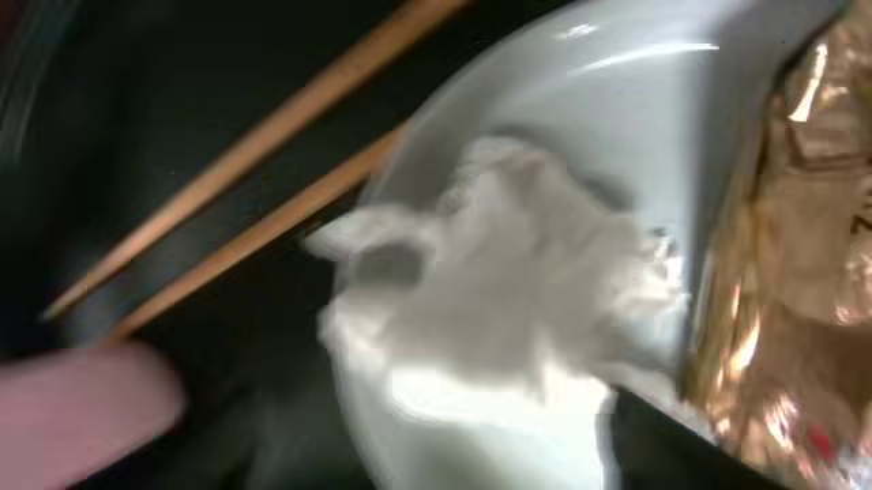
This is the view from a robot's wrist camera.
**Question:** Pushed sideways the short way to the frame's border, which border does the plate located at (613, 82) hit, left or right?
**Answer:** right

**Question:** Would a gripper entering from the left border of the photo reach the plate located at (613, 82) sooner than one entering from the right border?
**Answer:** no

